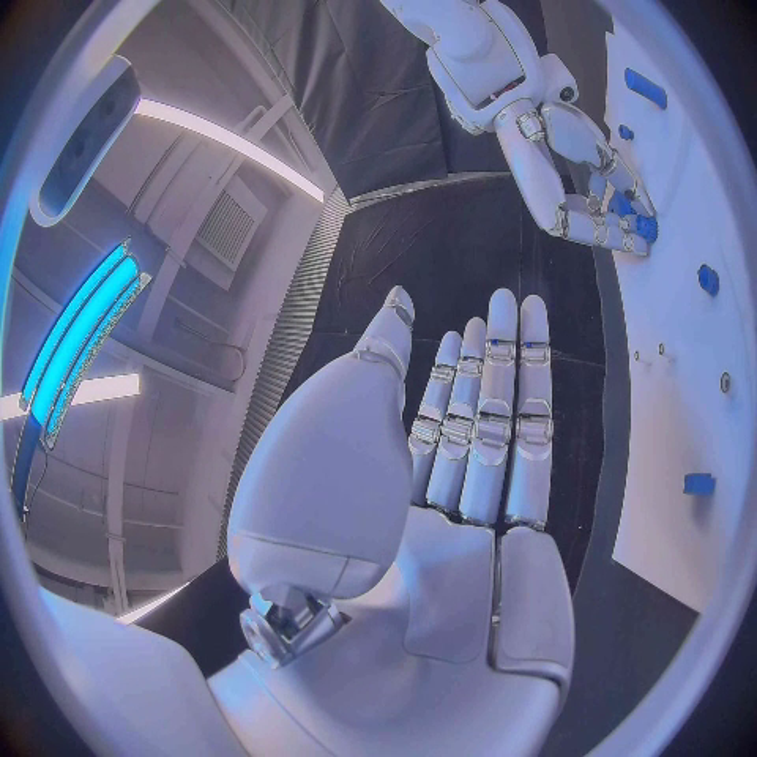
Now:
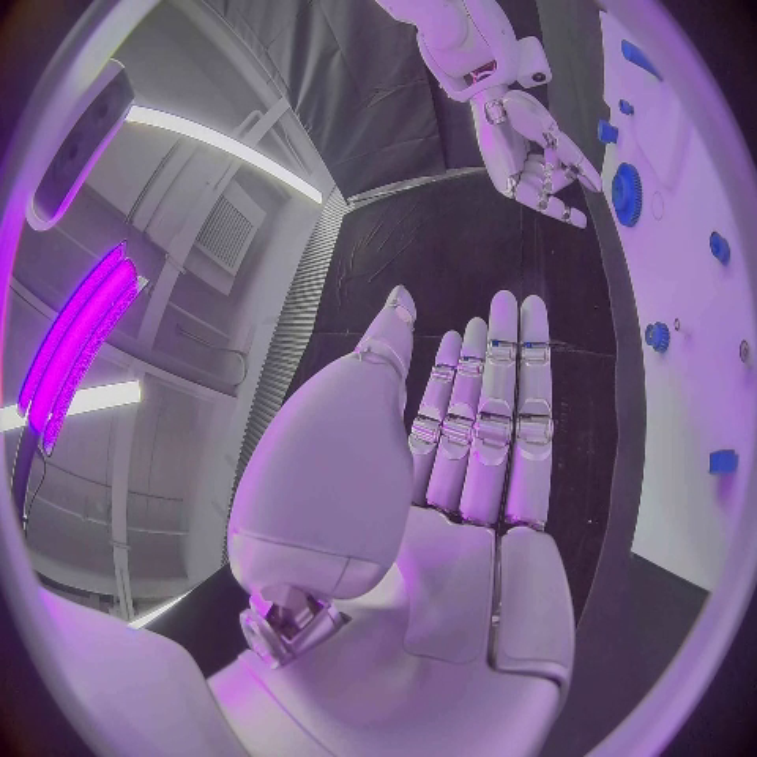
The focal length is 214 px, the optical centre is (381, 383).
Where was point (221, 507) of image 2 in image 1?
[217, 501]
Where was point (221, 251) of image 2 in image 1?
[222, 246]
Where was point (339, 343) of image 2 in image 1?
[338, 342]
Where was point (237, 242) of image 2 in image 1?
[238, 237]
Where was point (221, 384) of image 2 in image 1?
[219, 379]
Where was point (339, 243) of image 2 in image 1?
[340, 243]
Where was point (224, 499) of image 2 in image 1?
[220, 493]
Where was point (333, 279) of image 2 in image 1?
[333, 279]
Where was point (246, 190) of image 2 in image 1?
[248, 185]
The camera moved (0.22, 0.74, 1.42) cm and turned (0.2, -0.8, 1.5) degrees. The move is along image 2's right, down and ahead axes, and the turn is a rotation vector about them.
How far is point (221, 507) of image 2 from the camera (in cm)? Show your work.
Match in image 1: (217, 501)
Lens distortion: too large to triangulate
Depth ≈ 127.5 cm
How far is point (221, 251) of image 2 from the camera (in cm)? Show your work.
Match in image 1: (222, 246)
Lens distortion: too large to triangulate
Depth ≈ 152.0 cm
